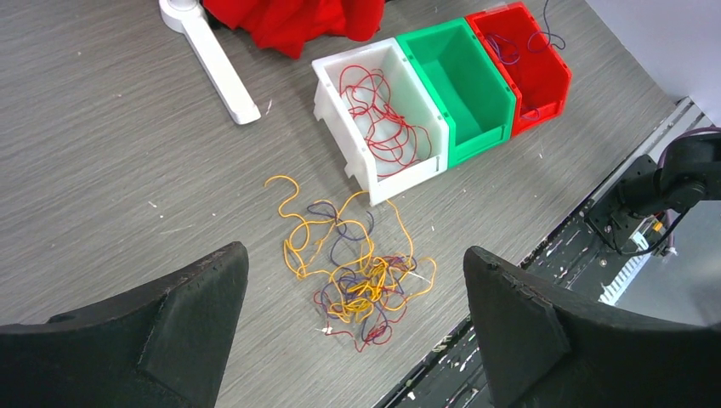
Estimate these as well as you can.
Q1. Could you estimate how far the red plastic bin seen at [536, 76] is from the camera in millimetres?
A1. 578 millimeters

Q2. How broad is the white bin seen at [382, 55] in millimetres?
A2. 129 millimeters

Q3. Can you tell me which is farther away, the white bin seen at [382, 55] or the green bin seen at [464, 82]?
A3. the green bin

